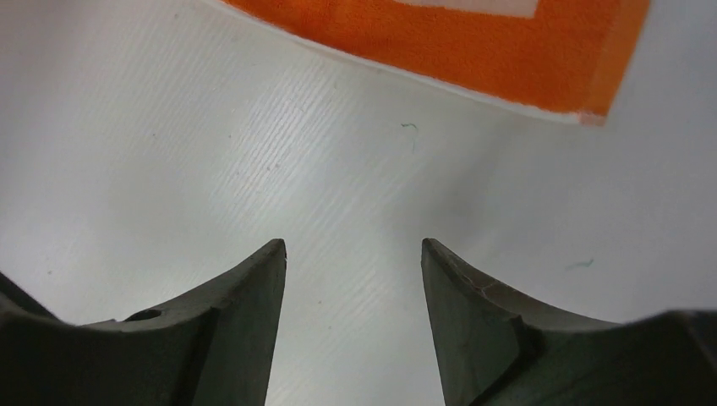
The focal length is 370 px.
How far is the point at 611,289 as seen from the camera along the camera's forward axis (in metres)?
0.22

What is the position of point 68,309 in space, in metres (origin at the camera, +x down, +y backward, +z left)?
(0.088, -0.301, 0.240)

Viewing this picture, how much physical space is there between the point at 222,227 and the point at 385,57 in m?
0.16

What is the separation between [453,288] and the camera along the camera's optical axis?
10.1cm

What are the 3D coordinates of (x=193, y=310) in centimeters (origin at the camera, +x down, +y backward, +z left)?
(2.3, -7.7, 3.5)

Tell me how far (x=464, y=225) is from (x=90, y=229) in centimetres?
27.8

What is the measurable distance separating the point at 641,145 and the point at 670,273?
0.08 metres

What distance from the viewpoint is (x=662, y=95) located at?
0.20 meters

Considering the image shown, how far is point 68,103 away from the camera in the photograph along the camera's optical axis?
26.0 centimetres

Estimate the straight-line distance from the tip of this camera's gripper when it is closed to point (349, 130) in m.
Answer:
0.10

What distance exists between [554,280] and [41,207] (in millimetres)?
378

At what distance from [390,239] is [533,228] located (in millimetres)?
89

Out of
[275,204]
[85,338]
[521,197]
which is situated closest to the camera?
[85,338]

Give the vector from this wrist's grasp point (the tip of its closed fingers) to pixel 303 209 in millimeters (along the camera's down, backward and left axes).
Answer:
(-13, -96, 34)

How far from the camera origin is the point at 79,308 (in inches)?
11.74

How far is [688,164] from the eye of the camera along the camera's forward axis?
0.662 feet

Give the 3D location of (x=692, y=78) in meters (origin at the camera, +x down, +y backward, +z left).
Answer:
(-0.067, -0.193, -0.178)

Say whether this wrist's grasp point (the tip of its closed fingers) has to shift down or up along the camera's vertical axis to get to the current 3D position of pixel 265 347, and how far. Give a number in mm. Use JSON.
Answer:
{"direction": "down", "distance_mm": 29}

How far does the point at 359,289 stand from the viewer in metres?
0.25

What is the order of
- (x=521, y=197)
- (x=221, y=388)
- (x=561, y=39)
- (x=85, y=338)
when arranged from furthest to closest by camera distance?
1. (x=521, y=197)
2. (x=561, y=39)
3. (x=221, y=388)
4. (x=85, y=338)

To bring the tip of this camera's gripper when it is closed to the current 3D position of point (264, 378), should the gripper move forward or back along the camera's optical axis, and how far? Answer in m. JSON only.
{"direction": "back", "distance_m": 0.036}

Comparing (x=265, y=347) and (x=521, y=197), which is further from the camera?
(x=521, y=197)

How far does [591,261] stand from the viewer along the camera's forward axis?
0.22 m

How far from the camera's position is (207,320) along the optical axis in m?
0.07

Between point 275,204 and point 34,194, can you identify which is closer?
point 275,204

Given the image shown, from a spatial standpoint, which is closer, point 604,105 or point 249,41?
point 604,105
